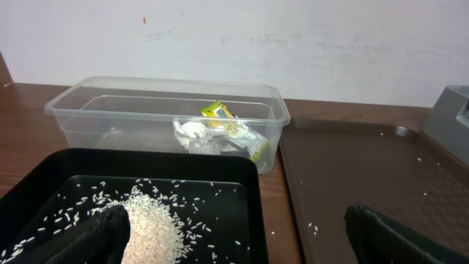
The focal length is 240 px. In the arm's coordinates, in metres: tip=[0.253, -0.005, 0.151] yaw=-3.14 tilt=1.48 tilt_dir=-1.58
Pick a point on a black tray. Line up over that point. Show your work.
Black tray: pixel (75, 166)
Spot straight below the gripper: below the image
Offset right in the image ≈ -0.210 m
Offset up in the image ≈ 0.192 m
Image right, in the arm's axes = (cos(yaw), sin(yaw)) = (cos(-3.14), sin(-3.14)) = (-1.000, -0.002)
Image up, in the arm's axes = (-sin(yaw), cos(yaw)) = (0.002, -1.000)
Move = offset right · image right + offset up · image up = -0.210 · (-1.000, -0.002) + 0.192 · (0.002, -1.000) = (0.210, -0.192) m
Goal = tip + move = (0.253, -0.005) + (0.210, -0.192) = (0.463, -0.197) m
Length of the move = √(0.210² + (-0.192)²) = 0.285 m
Lined up to begin with (within 0.02 m)? 0.285 ≥ 0.02, so no
